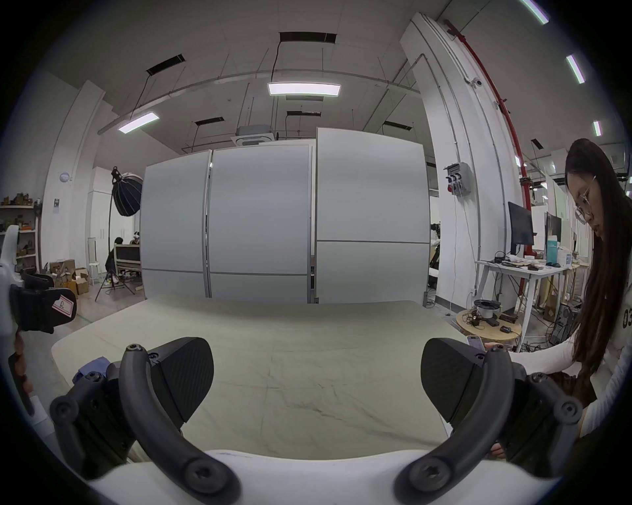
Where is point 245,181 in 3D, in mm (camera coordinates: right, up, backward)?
(-644, 656, -1564)

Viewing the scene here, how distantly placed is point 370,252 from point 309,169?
0.936 metres

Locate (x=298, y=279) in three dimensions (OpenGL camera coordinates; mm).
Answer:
(-154, -240, -1655)

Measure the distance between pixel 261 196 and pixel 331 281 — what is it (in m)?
0.990

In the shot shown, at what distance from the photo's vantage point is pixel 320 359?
0.639m

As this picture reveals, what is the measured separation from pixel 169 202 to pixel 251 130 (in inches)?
131.70

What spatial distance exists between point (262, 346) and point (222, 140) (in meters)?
8.457

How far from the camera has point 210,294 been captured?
161.6 cm

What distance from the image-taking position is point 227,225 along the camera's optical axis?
1583 millimetres

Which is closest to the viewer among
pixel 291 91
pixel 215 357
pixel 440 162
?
pixel 215 357

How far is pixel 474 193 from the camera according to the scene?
160.2 centimetres

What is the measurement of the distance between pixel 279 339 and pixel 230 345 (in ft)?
0.720

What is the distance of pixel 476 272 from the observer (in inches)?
63.87

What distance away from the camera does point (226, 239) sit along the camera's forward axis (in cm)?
159.1

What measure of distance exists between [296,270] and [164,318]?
112.0 cm

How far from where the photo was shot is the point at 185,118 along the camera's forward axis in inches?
181.31

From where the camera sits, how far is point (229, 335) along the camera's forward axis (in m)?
0.757

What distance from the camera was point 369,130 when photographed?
20.335ft

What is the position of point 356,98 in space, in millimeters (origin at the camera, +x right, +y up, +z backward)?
(1345, 5069, -4695)

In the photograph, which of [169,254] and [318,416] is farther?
[169,254]

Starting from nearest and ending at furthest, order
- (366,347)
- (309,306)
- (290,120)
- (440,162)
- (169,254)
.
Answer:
(366,347)
(309,306)
(169,254)
(440,162)
(290,120)

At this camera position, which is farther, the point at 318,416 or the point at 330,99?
the point at 330,99

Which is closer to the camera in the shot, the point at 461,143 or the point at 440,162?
the point at 461,143
